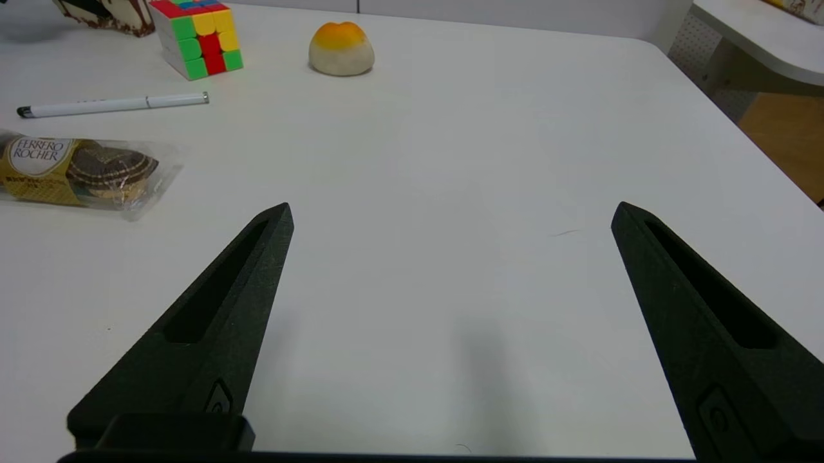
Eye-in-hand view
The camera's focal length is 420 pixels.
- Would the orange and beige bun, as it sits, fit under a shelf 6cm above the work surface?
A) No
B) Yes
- B)
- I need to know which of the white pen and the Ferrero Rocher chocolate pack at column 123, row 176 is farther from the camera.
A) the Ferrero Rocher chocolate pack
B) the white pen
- B)
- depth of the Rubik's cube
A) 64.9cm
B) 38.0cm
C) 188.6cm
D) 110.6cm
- B)
